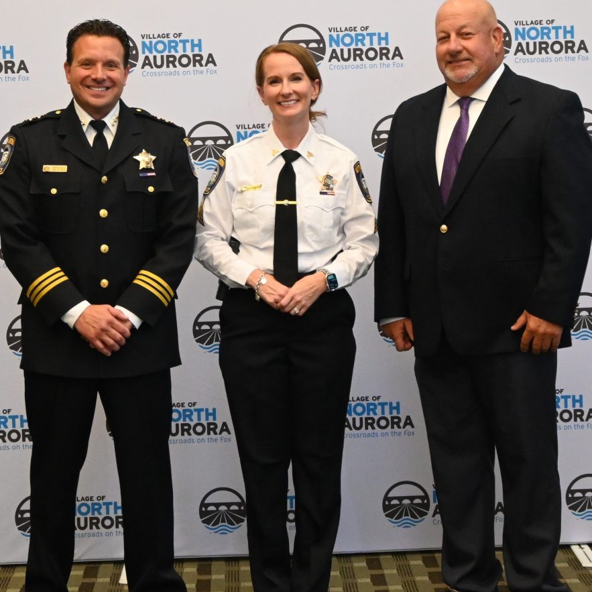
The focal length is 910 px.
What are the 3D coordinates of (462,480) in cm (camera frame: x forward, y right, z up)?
(273, 50, -55)

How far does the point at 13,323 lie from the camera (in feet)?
10.8

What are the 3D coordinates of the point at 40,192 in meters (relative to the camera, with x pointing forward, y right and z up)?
(2.46, -0.69, 0.28)

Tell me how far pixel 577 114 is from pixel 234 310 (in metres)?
1.10

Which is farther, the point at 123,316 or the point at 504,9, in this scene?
the point at 504,9

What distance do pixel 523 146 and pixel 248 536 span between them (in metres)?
1.37

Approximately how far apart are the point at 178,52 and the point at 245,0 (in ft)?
0.96

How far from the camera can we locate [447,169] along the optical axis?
2.59 metres

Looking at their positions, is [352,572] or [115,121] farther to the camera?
[352,572]

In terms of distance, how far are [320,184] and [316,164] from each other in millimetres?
64

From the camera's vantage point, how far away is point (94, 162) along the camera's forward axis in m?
2.48

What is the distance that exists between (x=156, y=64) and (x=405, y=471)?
173cm

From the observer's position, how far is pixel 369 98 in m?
3.25

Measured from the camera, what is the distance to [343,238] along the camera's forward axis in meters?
2.71

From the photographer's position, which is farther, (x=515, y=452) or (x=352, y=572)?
(x=352, y=572)

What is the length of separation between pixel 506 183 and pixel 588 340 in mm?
1083

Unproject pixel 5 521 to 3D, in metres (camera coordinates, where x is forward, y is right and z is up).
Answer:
(3.36, -1.07, -0.83)

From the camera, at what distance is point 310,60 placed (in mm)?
2568

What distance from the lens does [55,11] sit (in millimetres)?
3175

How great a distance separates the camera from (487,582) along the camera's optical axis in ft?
9.07

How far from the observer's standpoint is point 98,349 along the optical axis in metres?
2.45
